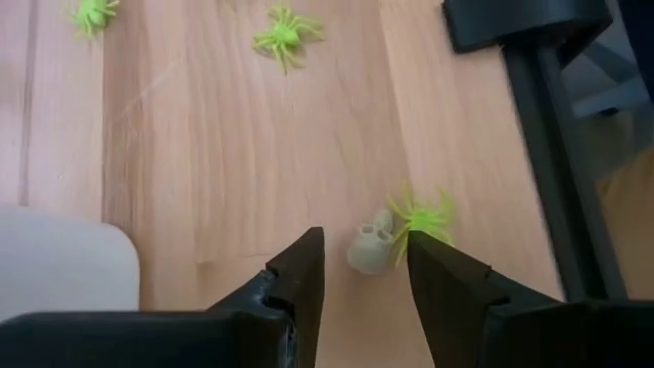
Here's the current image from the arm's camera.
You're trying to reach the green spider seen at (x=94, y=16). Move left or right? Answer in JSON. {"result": "left"}
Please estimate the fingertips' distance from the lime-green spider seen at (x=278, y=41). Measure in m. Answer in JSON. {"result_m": 0.100}
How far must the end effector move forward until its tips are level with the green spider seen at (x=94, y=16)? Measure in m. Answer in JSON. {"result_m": 0.093}
